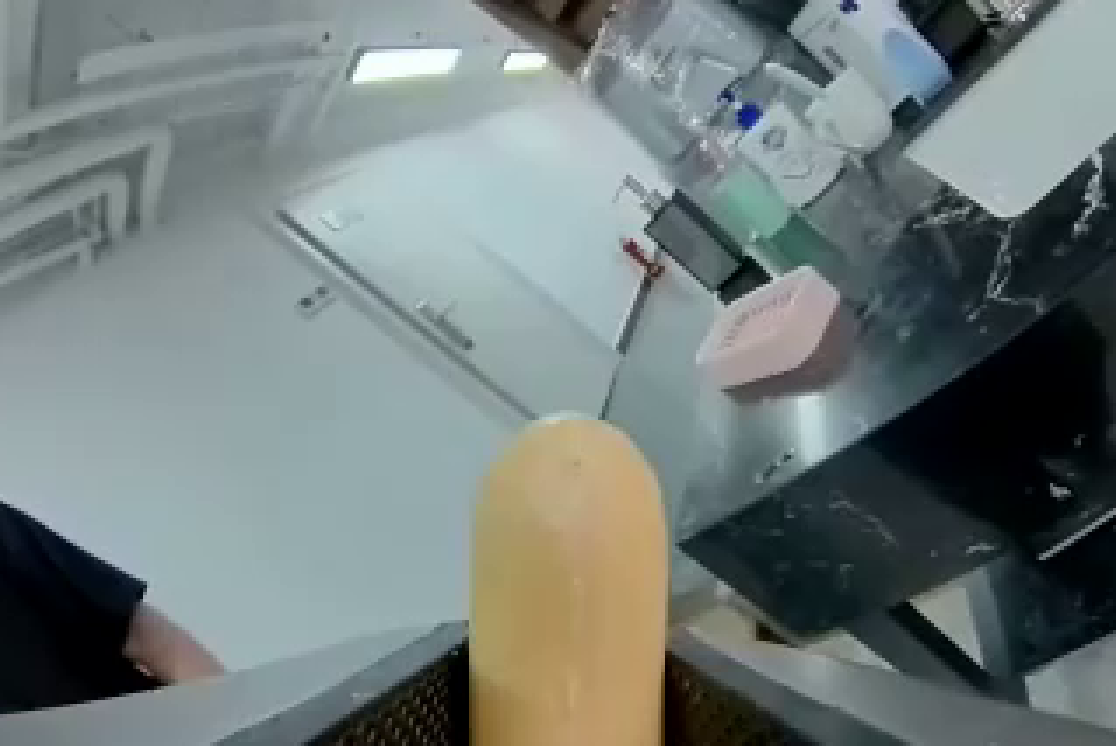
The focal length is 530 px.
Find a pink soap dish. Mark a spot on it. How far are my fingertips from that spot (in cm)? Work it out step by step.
Where the fingertips would meet: at (527, 613), depth ≈ 10.7 cm
Pink soap dish: at (774, 330), depth ≈ 38.1 cm
Forward = object depth - fingertip depth = 38.1 - 10.7 = 27.4 cm
Right of the fingertips ≈ 16.8 cm
Down from the fingertips ≈ -7.8 cm
Straight-line distance = √(forward² + right² + down²) = √(27.4² + 16.8² + (-7.8)²) = 33.1 cm
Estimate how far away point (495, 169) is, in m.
3.818
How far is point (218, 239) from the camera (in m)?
2.036
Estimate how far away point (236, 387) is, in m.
1.753
